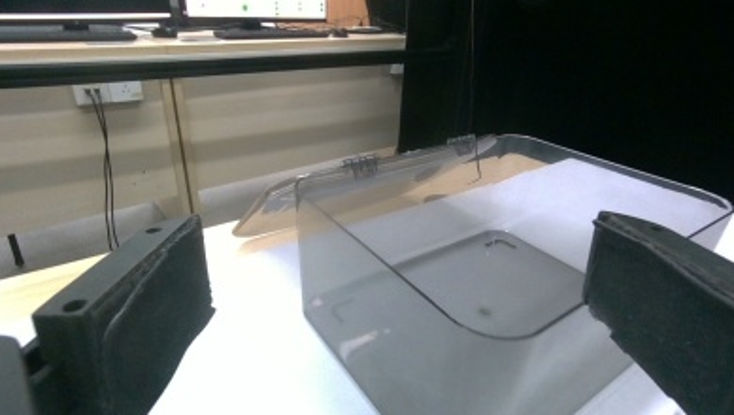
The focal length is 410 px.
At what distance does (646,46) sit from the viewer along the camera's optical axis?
43.84 inches

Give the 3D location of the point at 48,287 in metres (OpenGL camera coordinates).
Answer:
(-0.267, -0.067, -0.334)

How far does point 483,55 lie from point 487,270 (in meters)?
1.209

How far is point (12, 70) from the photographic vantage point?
74.6 cm

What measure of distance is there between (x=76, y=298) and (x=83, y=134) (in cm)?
135.1

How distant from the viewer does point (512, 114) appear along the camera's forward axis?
4.971 ft

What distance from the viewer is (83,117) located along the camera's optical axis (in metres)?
1.128

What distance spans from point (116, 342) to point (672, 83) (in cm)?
137.3

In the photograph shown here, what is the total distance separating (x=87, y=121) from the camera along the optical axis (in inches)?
44.76

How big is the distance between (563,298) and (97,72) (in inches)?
36.91

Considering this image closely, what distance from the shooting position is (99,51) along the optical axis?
1068mm

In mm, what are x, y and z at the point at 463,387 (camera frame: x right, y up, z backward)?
(39, -72, -166)

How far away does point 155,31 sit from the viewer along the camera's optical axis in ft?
4.594

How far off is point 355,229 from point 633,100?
47.13 inches

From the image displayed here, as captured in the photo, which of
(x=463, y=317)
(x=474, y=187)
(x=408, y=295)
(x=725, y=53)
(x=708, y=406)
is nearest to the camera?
(x=708, y=406)

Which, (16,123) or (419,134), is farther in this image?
(419,134)

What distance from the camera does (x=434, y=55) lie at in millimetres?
1363

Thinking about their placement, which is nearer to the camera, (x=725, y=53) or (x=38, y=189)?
(x=725, y=53)

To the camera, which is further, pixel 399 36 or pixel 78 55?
pixel 399 36

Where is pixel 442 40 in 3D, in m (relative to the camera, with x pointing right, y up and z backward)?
(0.255, 0.566, -1.387)

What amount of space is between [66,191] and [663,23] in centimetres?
171.3

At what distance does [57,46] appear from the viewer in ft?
3.541

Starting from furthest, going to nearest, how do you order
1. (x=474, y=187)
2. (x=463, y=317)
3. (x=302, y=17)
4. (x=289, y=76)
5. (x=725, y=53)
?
(x=302, y=17) > (x=289, y=76) > (x=725, y=53) > (x=474, y=187) > (x=463, y=317)
